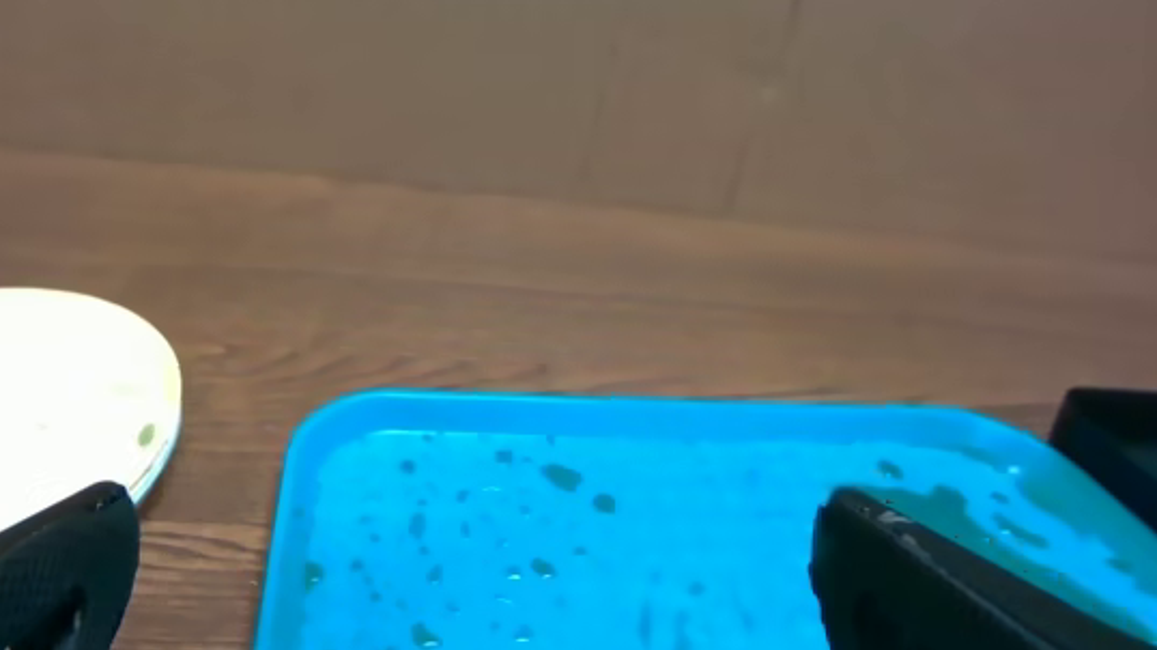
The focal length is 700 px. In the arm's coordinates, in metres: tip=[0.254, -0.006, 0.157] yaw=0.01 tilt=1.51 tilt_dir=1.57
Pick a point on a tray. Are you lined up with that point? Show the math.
Tray: pixel (512, 526)
Where the gripper would land, going straight down: below the picture
Offset right in the picture ≈ 0.041 m
Offset up in the picture ≈ 0.144 m
Picture right, in the arm's axes = (cos(yaw), sin(yaw)) = (cos(0.01), sin(0.01)) = (1.000, 0.010)
Picture up, in the arm's axes = (-sin(yaw), cos(yaw)) = (-0.010, 1.000)
Move = offset right * picture right + offset up * picture up = 0.041 * (1.000, 0.010) + 0.144 * (-0.010, 1.000) = (0.040, 0.144) m
Target = tip + move = (0.254, -0.006) + (0.040, 0.144) = (0.294, 0.138) m
Length of the move = sqrt(0.040^2 + 0.144^2) = 0.149 m
Lined up (within 0.02 m)? 0.149 >= 0.02, so no
